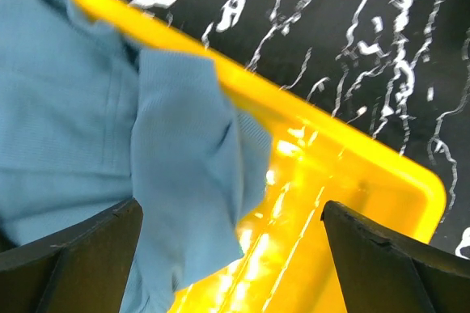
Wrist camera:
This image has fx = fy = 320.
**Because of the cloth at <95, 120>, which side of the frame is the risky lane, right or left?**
left

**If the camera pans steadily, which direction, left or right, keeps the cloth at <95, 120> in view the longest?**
left

